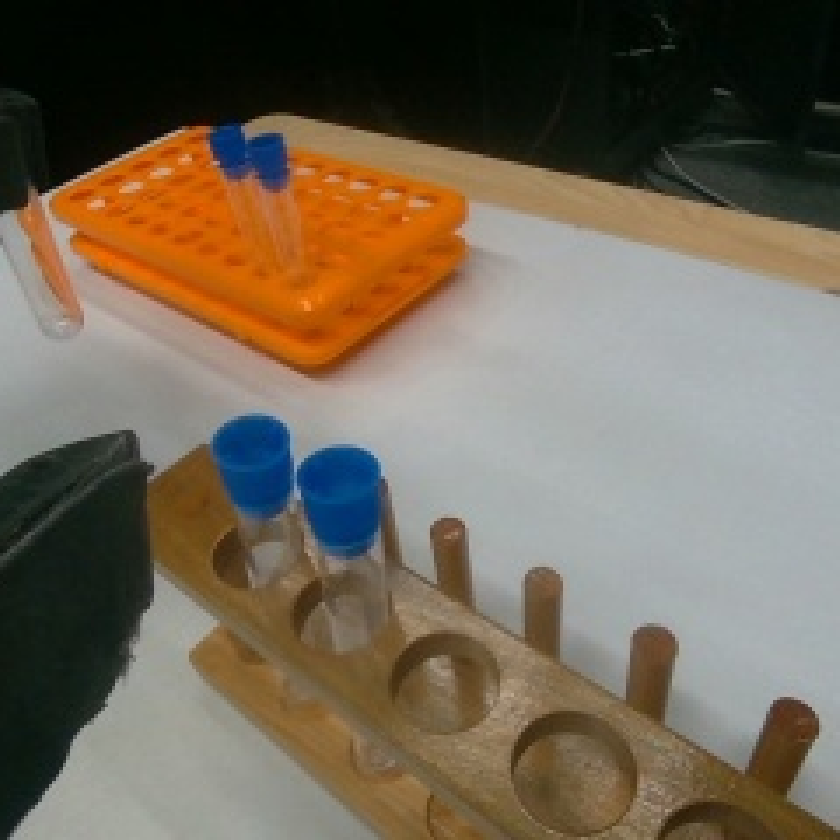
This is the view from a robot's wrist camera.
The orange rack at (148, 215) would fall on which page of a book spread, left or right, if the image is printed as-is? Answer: Left.
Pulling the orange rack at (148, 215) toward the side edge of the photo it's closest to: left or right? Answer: Left.
